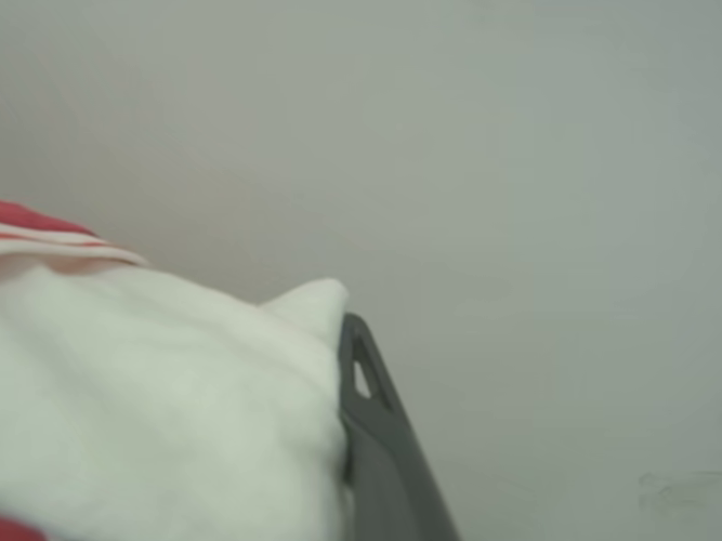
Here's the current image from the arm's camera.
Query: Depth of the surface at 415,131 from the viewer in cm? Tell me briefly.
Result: The depth is 35.6 cm.
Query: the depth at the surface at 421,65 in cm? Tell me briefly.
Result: Close to 33.8 cm.
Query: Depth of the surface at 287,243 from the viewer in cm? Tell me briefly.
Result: Somewhere near 40.5 cm.
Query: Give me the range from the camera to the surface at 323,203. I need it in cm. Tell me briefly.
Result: 38.7 cm.
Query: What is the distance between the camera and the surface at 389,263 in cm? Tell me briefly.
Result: Approximately 40.4 cm.
